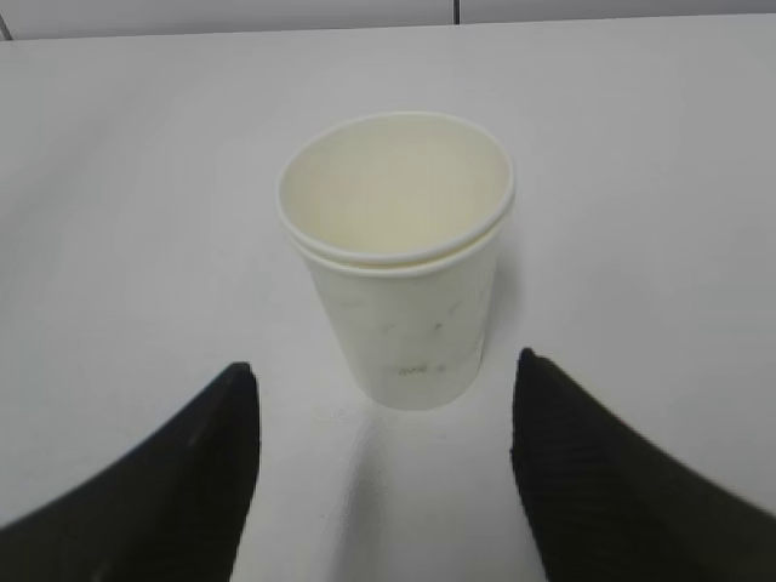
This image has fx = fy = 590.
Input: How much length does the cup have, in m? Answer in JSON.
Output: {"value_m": 0.098}
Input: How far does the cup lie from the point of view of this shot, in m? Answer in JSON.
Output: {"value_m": 0.216}
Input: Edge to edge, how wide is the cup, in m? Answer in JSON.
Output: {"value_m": 0.063}
